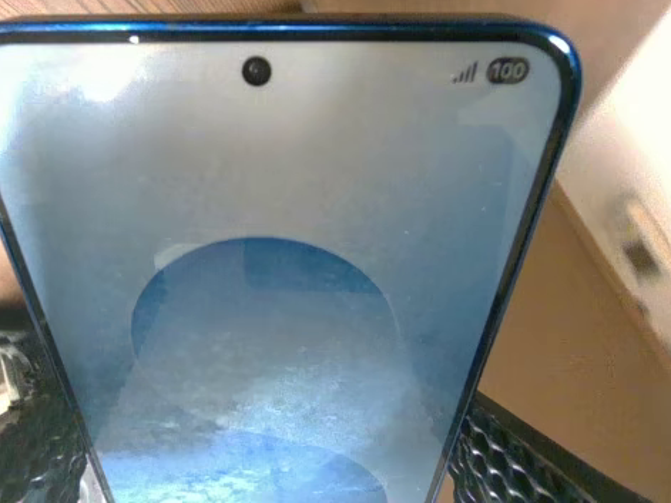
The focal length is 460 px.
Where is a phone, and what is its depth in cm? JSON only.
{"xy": [265, 180], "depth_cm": 6.2}
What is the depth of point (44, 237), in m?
0.066
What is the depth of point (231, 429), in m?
0.088
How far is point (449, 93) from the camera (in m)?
0.056
